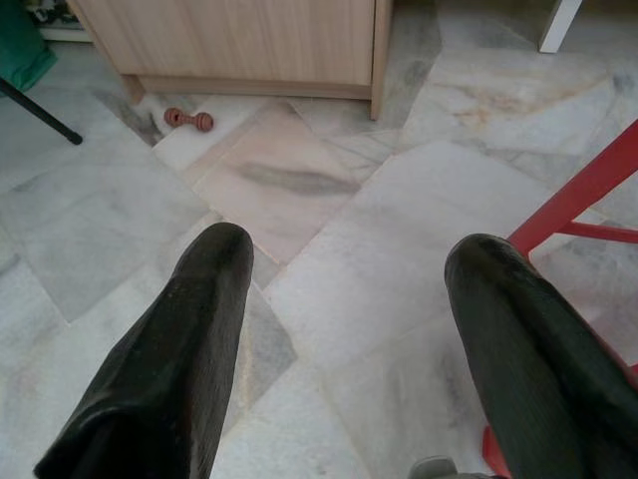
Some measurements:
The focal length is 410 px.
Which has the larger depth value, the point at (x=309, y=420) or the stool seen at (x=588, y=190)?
point at (x=309, y=420)
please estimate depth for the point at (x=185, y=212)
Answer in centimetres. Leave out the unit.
77.3
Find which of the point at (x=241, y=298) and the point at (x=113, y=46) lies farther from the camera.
point at (x=113, y=46)
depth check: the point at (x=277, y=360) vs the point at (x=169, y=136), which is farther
point at (x=169, y=136)
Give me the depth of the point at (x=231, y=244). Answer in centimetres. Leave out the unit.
9.3
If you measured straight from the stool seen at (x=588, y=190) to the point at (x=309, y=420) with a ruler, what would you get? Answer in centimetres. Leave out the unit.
45.5
